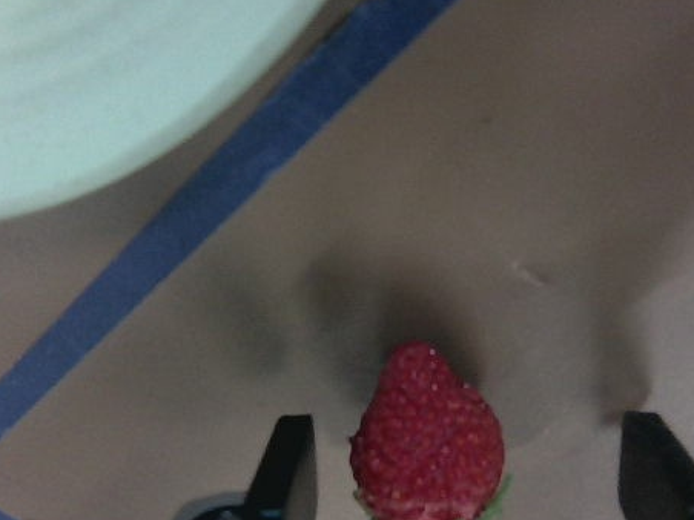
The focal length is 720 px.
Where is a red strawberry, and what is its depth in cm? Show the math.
Pixel: (426, 457)
Endpoints: (363, 416), (499, 478)
Size in the image = √((499 − 363)² + (478 − 416)²) = 149 px
Physical size ≈ 2.8 cm
Depth = focal length × physical size / size in the image = 720 × 2.8 / 149 = 13.5 cm
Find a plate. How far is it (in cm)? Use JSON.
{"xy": [82, 39], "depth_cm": 10.2}
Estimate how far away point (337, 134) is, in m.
0.121
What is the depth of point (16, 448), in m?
0.181
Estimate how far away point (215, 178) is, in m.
0.129
